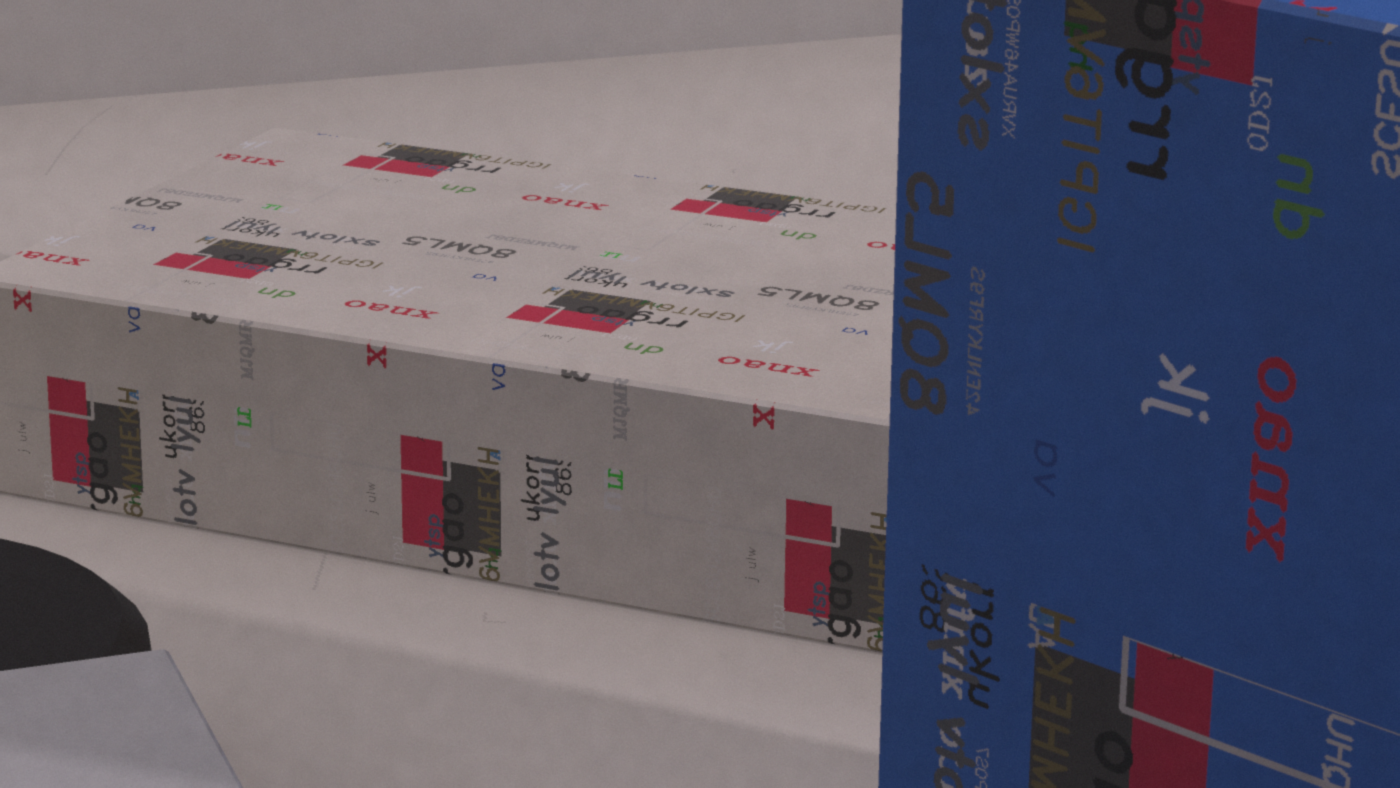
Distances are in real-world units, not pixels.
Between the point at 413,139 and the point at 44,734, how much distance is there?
511 millimetres

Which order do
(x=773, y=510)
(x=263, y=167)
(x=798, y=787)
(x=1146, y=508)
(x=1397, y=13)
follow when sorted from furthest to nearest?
(x=263, y=167) → (x=773, y=510) → (x=798, y=787) → (x=1146, y=508) → (x=1397, y=13)

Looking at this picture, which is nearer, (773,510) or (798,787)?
(798,787)

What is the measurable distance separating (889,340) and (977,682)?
24.5 cm

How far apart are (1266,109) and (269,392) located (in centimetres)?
32.3

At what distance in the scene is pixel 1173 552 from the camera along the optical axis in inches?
13.60

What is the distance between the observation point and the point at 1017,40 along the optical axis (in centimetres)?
34.3

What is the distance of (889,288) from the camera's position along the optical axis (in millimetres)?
638

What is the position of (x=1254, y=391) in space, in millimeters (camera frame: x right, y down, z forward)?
(53, 0, 334)

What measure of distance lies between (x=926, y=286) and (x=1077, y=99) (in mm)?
30

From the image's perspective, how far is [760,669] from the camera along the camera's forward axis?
22.85 inches

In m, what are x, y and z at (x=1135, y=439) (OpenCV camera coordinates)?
(0.043, 0.005, 0.345)

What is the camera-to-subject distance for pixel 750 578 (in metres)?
0.592

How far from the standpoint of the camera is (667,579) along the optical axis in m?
0.599

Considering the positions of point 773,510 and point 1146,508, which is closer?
point 1146,508

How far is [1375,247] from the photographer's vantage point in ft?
1.050

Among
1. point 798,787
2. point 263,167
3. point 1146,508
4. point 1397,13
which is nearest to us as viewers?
point 1397,13

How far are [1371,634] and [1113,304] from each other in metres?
0.041

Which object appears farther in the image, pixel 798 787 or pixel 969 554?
pixel 798 787

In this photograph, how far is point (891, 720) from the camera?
0.379m

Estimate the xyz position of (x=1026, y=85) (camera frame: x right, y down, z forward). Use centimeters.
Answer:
(3.2, -3.1, 34.4)

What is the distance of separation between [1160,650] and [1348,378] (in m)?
0.039

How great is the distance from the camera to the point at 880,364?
59.9cm
